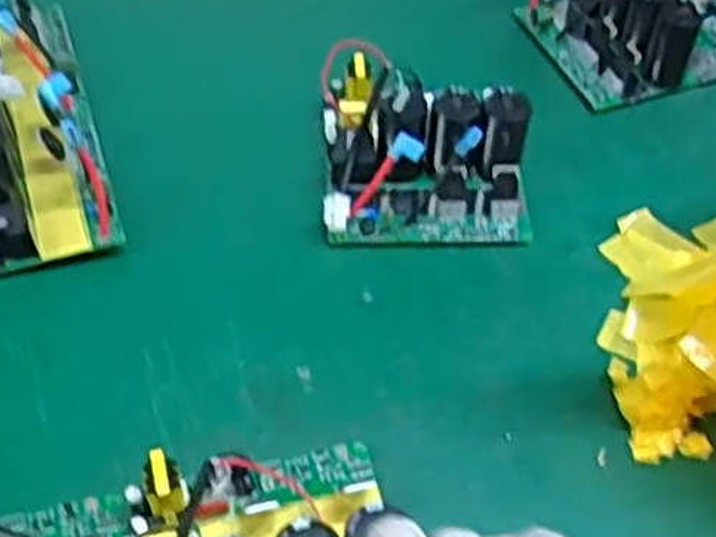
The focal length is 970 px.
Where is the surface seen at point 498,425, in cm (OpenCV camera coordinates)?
(7.4, 8.3, 50.0)

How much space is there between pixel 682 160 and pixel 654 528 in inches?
10.56

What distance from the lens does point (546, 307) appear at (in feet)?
1.834

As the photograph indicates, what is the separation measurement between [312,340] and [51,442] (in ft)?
0.474

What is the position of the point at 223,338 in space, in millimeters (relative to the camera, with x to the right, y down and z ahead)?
(-73, 40, 530)

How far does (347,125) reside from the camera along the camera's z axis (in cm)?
61.7

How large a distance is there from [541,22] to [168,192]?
12.06 inches

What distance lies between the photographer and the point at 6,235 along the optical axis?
1.766ft

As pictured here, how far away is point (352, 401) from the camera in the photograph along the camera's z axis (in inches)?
19.91

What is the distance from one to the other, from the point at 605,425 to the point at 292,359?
170mm

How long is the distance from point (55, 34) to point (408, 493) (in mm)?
423

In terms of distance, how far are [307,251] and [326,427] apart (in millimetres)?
120

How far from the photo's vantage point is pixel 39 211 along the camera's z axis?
0.579m

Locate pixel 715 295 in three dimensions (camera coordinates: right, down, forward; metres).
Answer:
(0.175, 0.014, 0.469)

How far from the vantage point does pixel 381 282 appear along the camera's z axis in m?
0.562

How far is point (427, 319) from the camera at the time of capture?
54.9 cm

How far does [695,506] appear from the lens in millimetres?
469

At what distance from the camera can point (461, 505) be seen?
0.465 metres
